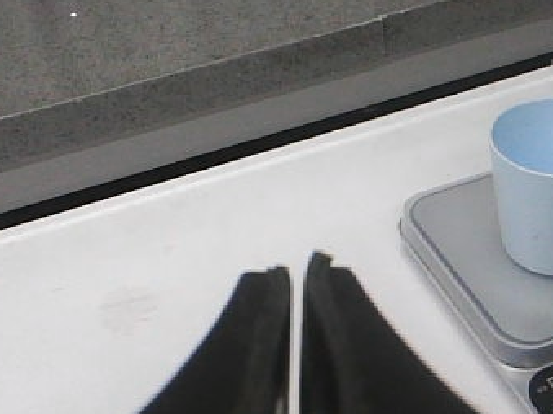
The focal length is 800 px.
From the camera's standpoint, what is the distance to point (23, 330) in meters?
0.543

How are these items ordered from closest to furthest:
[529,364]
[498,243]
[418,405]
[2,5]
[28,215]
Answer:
[418,405] < [529,364] < [498,243] < [28,215] < [2,5]

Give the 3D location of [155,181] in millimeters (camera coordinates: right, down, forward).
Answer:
(-99, -21, 661)

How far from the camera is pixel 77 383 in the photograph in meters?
0.501

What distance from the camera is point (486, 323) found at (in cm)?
45.1

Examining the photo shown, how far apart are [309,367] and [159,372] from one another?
16.02 inches

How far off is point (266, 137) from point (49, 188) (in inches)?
7.08

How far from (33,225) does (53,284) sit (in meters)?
0.075

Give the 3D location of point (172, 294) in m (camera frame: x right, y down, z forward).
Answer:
(-0.071, 0.059, 0.552)

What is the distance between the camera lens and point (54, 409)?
489mm

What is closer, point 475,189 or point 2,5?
point 475,189

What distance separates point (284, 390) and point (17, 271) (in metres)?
0.520

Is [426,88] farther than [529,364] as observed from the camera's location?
Yes

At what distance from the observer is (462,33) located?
66.7cm

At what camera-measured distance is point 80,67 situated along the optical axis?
0.627 meters

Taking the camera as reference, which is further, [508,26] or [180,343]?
[508,26]

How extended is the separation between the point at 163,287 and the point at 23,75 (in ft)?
0.690

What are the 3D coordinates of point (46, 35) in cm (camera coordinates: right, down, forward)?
(-19.8, -14.8, 68.3)

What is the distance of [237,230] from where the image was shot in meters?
0.597

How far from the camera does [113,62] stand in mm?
625

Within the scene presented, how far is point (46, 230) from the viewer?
62.5 centimetres

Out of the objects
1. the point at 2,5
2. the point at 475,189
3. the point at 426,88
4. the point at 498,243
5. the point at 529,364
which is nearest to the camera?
the point at 529,364

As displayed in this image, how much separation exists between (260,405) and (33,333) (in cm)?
48.9
